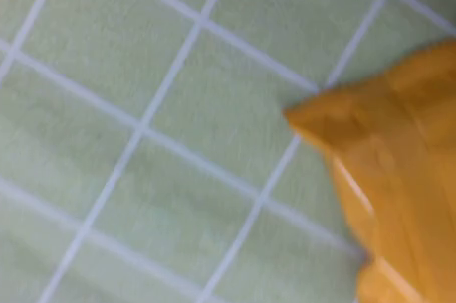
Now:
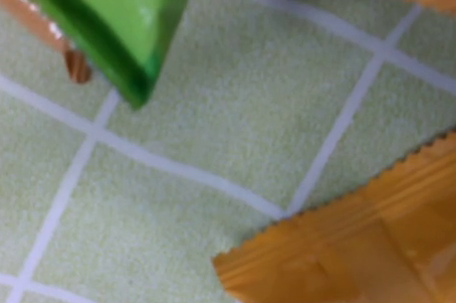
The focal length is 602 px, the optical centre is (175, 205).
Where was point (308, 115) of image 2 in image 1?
[340, 25]
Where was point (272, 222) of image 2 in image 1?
[312, 97]
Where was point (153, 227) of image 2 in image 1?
[234, 95]
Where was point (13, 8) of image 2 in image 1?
out of view
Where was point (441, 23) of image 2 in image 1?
out of view
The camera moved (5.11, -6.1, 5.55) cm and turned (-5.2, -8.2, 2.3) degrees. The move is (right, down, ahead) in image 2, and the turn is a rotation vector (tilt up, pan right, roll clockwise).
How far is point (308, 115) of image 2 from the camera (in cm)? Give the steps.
In image 1: (340, 25)
Lens distortion: small
Without the rotation = (340, 25) rotated by (5.2, 8.2, -2.3) degrees = (435, -57)
Disparity in y = -57 − 115 = -172 px
Pixels from centre = -57 − 205 = -262 px
Depth = (focal length × move down − pixels from centre × move ahead) ÷ disparity = (602 × (-6.1) − (-262) × 5.55) ÷ (-172) = (-3672.2 − (-1454.1)) ÷ (-172) = -2218.1 ÷ (-172) = 12.9 cm
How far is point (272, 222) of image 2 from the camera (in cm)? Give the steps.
In image 1: (312, 97)
Lens distortion: small
Without the rotation = (312, 97) rotated by (5.2, 8.2, -2.3) degrees = (405, 26)
Disparity in y = 26 − 222 = -196 px
Pixels from centre = 26 − 205 = -179 px
Depth = (focal length × move down − pixels from centre × move ahead) ÷ disparity = (602 × (-6.1) − (-179) × 5.55) ÷ (-196) = (-3672.2 − (-993.45)) ÷ (-196) = -2678.75 ÷ (-196) = 13.7 cm
